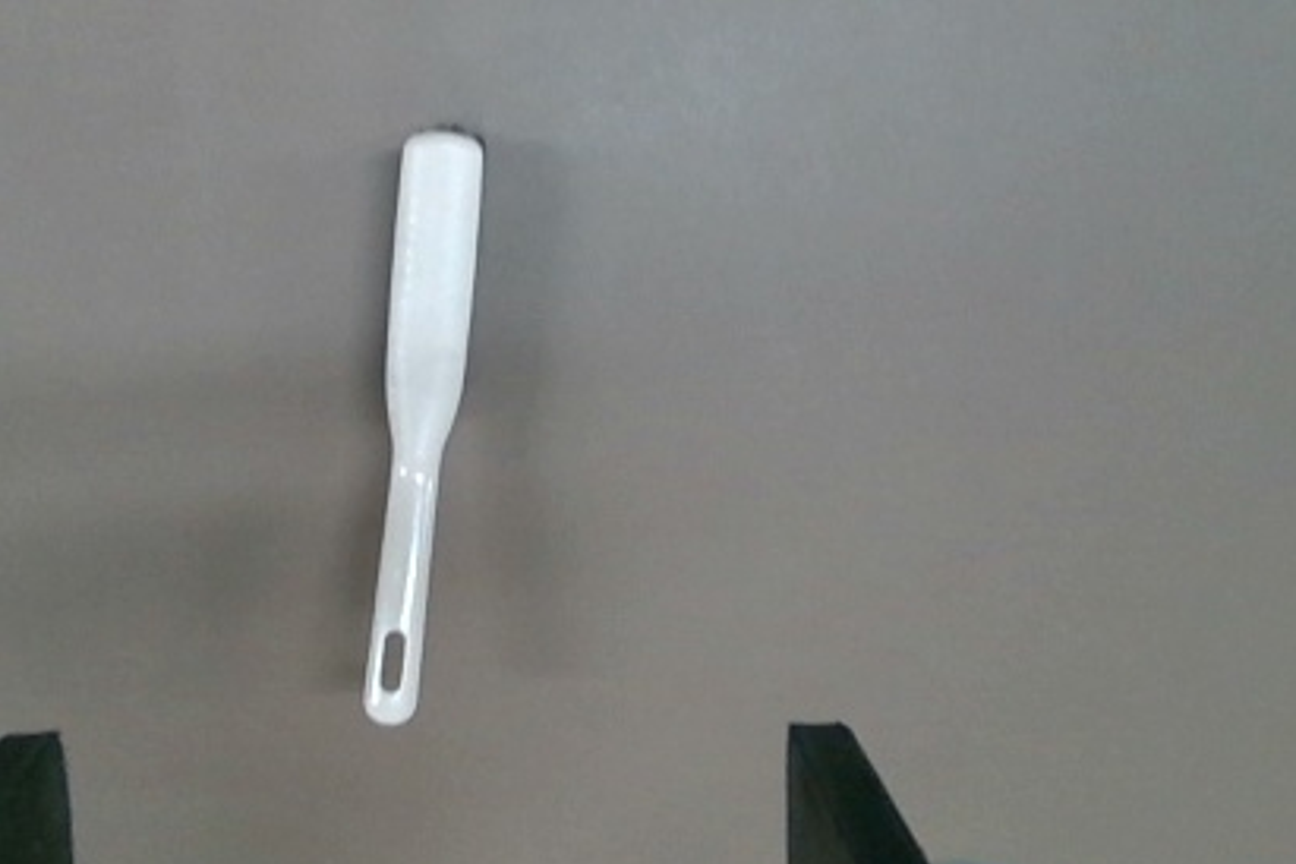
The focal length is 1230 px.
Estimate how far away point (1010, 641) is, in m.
0.64
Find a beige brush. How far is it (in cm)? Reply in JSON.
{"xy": [430, 395], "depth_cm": 58.2}
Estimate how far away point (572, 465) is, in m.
0.63
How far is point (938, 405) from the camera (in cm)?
62.7
